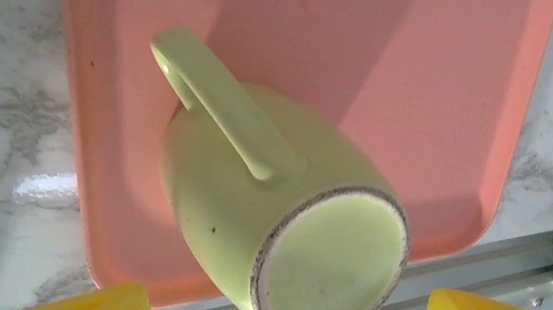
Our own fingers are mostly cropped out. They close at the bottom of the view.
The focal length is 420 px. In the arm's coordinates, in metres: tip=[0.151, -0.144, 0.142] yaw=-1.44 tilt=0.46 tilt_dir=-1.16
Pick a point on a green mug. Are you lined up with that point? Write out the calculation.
Green mug: pixel (292, 221)
Where the gripper would land: (239, 236)
Offset right in the image ~ 0.013 m
Offset up in the image ~ 0.006 m
Image right, in the arm's axes = (cos(yaw), sin(yaw)) = (cos(-1.44), sin(-1.44)) = (0.130, -0.991)
Image up, in the arm's axes = (-sin(yaw), cos(yaw)) = (0.991, 0.130)
Move = offset right * image right + offset up * image up = 0.013 * (0.130, -0.991) + 0.006 * (0.991, 0.130) = (0.008, -0.012) m
New position = tip + move = (0.151, -0.144) + (0.008, -0.012) = (0.159, -0.156) m
Distance to move = sqrt(0.008**2 + (-0.012)**2) = 0.014 m
Lined up (within 0.02 m)? 0.014 < 0.02, so yes
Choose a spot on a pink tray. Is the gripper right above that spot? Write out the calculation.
Pink tray: pixel (407, 29)
Where the gripper would land: (239, 236)
Offset right in the image ~ 0.130 m
Offset up in the image ~ 0.051 m
Image right, in the arm's axes = (cos(yaw), sin(yaw)) = (cos(-1.44), sin(-1.44)) = (0.130, -0.991)
Image up, in the arm's axes = (-sin(yaw), cos(yaw)) = (0.991, 0.130)
Move = offset right * image right + offset up * image up = 0.130 * (0.130, -0.991) + 0.051 * (0.991, 0.130) = (0.067, -0.122) m
New position = tip + move = (0.151, -0.144) + (0.067, -0.122) = (0.218, -0.266) m
Distance to move = sqrt(0.067**2 + (-0.122)**2) = 0.139 m
Lined up (within 0.02 m)? 0.139 >= 0.02, so no
